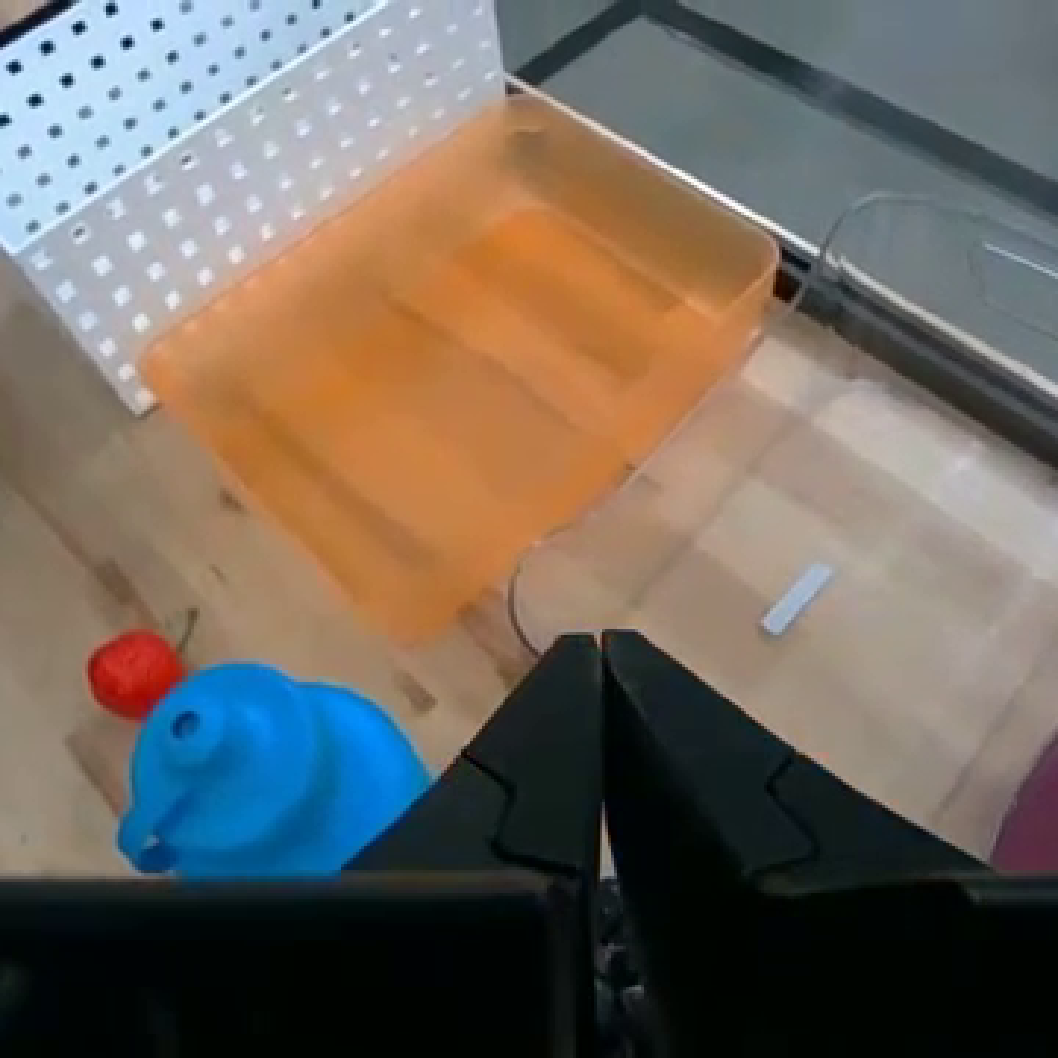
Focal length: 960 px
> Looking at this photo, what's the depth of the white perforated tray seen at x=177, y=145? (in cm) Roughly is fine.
It's 43 cm away.
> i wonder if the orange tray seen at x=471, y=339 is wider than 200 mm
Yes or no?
yes
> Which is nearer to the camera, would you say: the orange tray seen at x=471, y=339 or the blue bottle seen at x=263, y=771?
the blue bottle
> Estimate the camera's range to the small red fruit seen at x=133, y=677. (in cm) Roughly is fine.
I'd estimate 40 cm.
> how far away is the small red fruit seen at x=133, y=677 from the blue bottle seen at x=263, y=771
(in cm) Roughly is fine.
It's about 21 cm.
